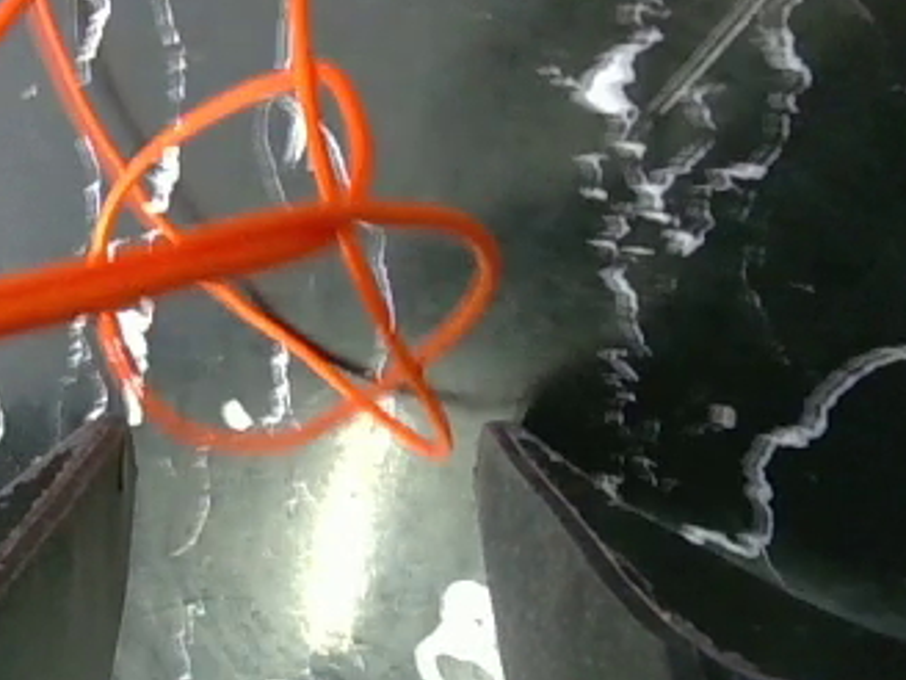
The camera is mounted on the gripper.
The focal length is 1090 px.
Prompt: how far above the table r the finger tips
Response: 0.8 inches

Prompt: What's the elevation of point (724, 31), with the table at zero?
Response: 0.0 inches

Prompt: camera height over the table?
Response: 4.4 inches

